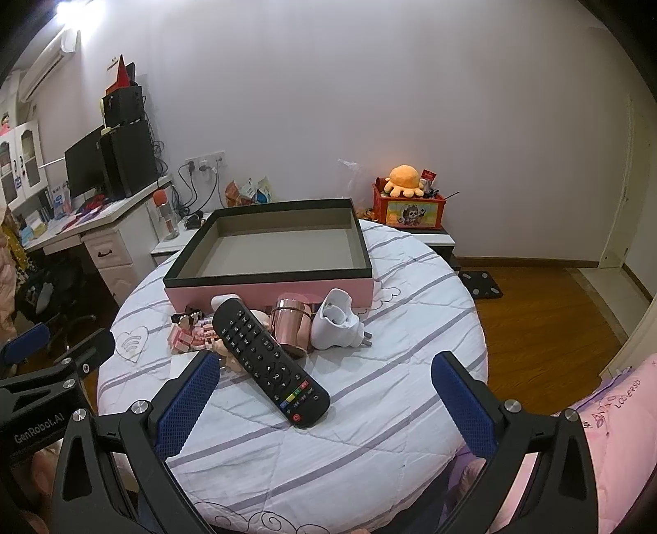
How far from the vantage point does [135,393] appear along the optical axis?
8.56 inches

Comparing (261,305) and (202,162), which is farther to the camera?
(202,162)

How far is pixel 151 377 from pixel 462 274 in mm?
1689

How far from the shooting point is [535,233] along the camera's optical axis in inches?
53.66

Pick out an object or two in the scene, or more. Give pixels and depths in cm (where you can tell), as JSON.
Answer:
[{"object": "rose-gold cup", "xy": [290, 325], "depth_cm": 25.9}, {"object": "orange plush", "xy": [404, 178], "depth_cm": 105.0}, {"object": "black remote", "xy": [269, 362], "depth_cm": 22.6}, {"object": "white plug adapter", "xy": [337, 321]}]

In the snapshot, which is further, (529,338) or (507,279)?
(507,279)

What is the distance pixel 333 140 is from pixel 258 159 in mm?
395

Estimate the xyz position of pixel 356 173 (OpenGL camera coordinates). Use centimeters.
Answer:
(15.0, 49.3, -108.1)

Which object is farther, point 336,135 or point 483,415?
point 336,135

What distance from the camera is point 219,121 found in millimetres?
1030

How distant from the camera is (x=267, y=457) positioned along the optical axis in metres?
0.178

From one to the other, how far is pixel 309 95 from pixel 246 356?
3.955 feet

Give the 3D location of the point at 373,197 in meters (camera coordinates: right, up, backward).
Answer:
(0.261, 0.440, -1.270)

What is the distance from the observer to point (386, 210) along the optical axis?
1109mm

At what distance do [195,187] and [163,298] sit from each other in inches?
44.96

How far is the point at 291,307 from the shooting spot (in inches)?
10.57

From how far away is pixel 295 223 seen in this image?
1.626 ft

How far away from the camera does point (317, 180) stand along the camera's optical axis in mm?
1236
